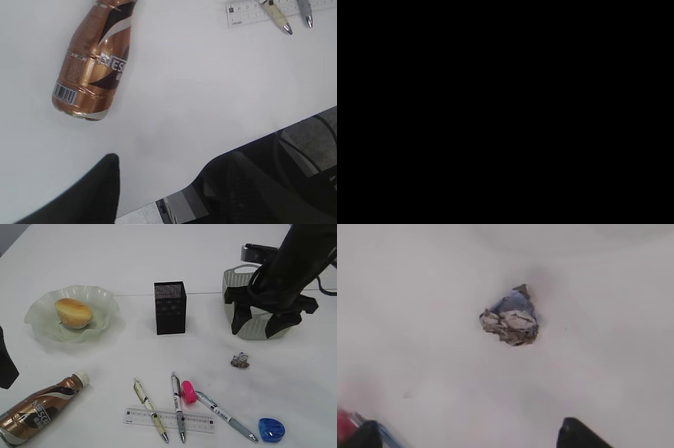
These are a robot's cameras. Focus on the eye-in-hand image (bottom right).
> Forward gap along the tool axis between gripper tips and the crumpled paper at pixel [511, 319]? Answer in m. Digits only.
0.105
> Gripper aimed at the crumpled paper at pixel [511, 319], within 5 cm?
yes
